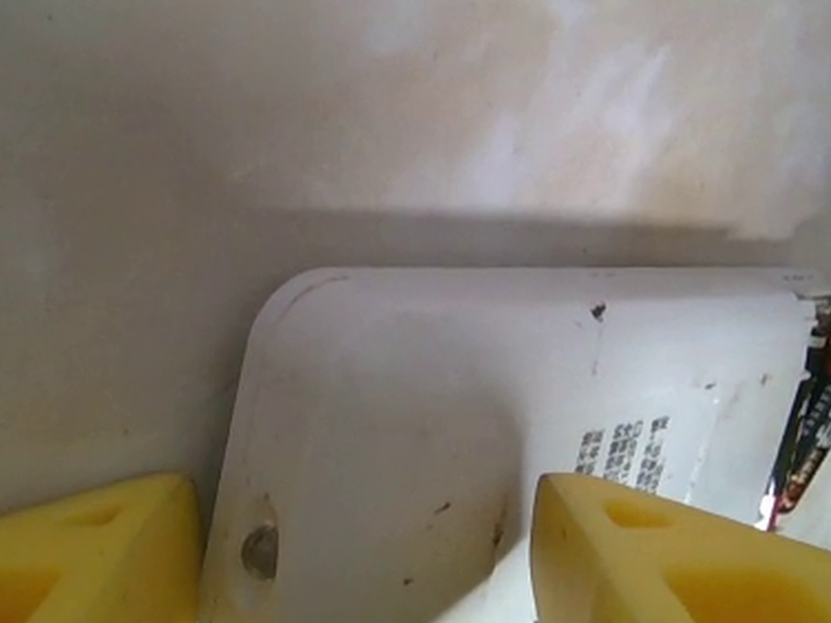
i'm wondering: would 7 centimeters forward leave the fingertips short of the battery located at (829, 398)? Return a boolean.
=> false
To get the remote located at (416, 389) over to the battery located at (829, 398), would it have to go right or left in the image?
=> right
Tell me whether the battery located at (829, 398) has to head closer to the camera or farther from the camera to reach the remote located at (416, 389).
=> closer
